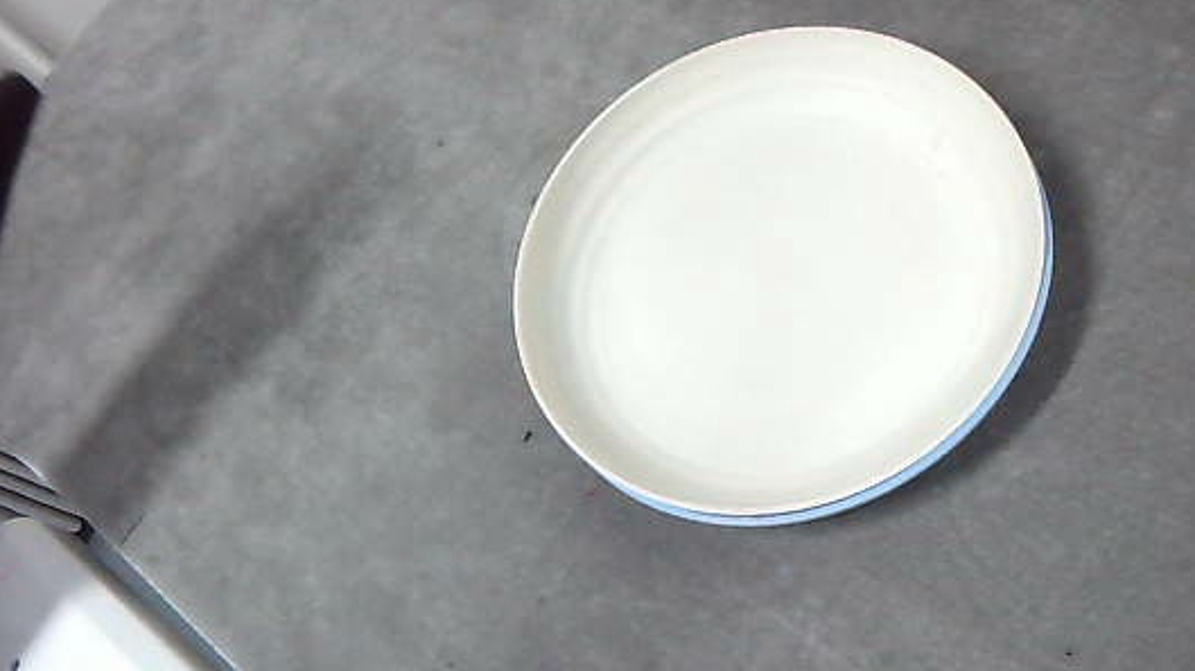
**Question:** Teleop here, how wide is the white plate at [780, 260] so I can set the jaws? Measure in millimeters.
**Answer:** 200mm

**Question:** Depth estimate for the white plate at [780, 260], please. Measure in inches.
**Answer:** 16.1in

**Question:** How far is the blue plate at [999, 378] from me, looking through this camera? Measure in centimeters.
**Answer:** 34.2cm

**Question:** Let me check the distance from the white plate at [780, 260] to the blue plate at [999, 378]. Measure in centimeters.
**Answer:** 11.1cm

